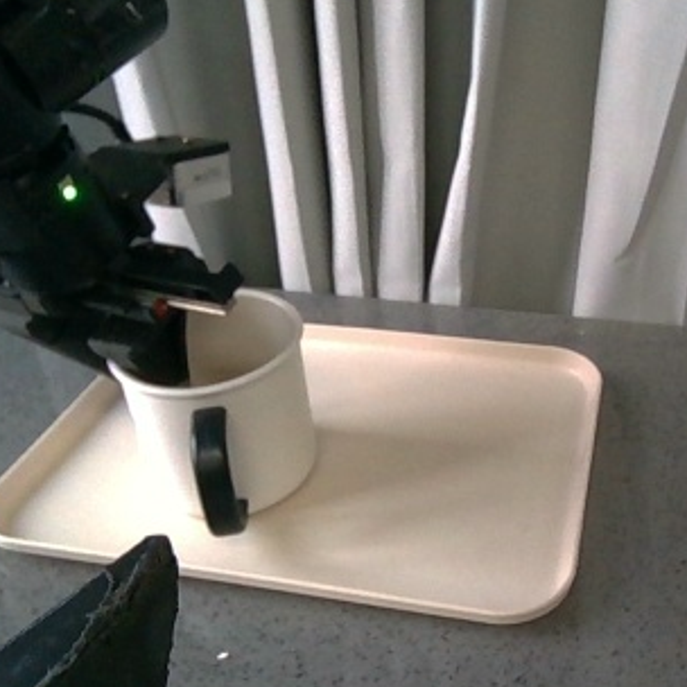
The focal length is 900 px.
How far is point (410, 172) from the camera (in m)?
0.594
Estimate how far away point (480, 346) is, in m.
0.588
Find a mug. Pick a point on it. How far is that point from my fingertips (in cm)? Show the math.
Where the fingertips would meet: pixel (548, 567), depth ~ 10.0 cm
Mug: pixel (229, 439), depth ~ 42.1 cm
Ahead = object depth - fingertip depth = 42.1 - 10.0 = 32.1 cm
Right of the fingertips ~ -12.4 cm
Down from the fingertips ~ 1.2 cm
Distance = sqrt(ahead**2 + right**2 + down**2) = sqrt(32.1**2 + (-12.4)**2 + 1.2**2) = 34.4 cm
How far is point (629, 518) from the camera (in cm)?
46.0
